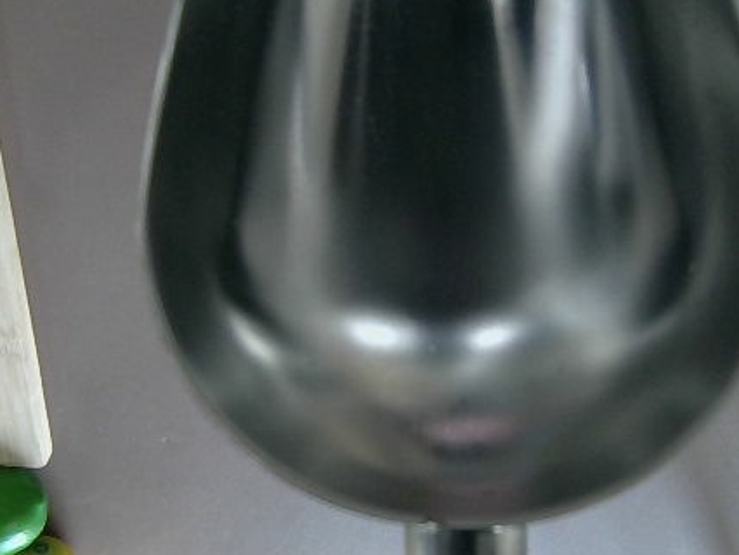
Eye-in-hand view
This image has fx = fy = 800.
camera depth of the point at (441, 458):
13.9 centimetres
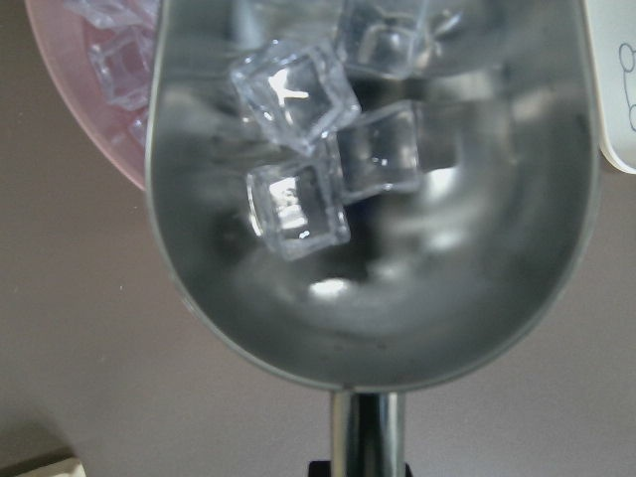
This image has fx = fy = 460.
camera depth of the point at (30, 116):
22.5 centimetres
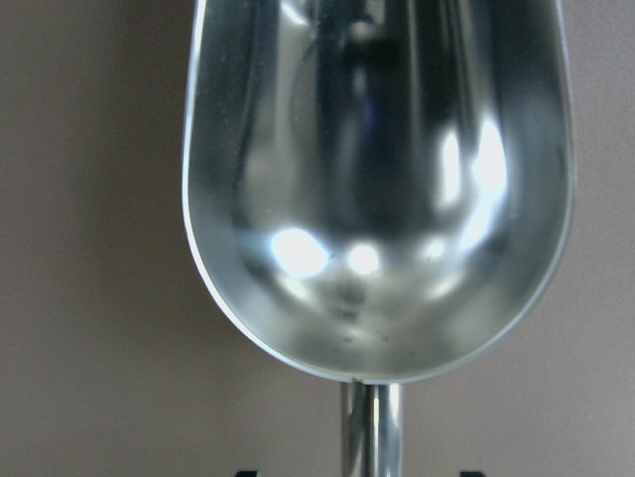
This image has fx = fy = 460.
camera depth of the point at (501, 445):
19.5 centimetres
